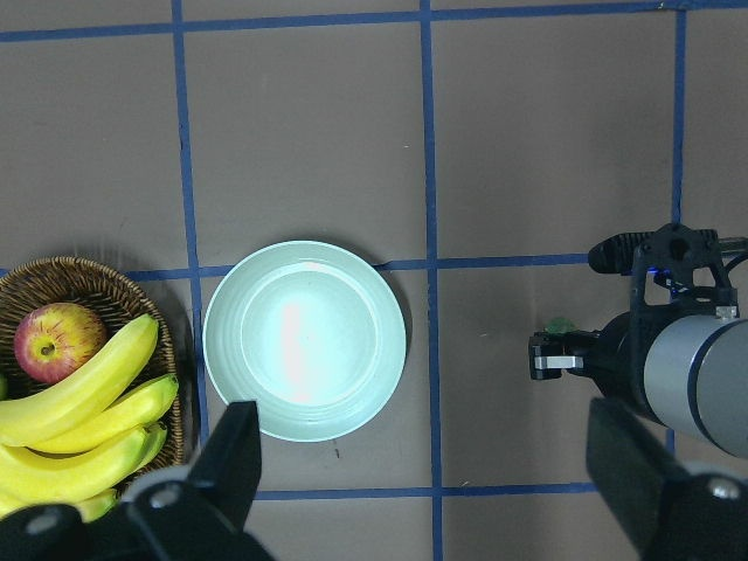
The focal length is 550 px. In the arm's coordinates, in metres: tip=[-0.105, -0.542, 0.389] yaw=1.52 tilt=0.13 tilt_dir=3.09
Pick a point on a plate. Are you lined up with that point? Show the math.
Plate: at (305, 327)
Spot straight below the gripper: (404, 287)
Error right in the picture ≈ -0.099 m
Error up in the picture ≈ -0.038 m
Picture right, in the arm's axes = (cos(yaw), sin(yaw)) = (cos(1.52), sin(1.52)) = (0.051, 0.999)
Picture up, in the arm's axes = (-sin(yaw), cos(yaw)) = (-0.999, 0.051)
Move = error right * picture right + error up * picture up = -0.099 * (0.051, 0.999) + (-0.038) * (-0.999, 0.051) = (0.033, -0.101) m
Goal = tip + move = (-0.105, -0.542) + (0.033, -0.101) = (-0.072, -0.643) m
Distance to move = sqrt(0.033^2 + (-0.101)^2) = 0.106 m
Lined up (within 0.02 m)? 0.106 >= 0.02, so no
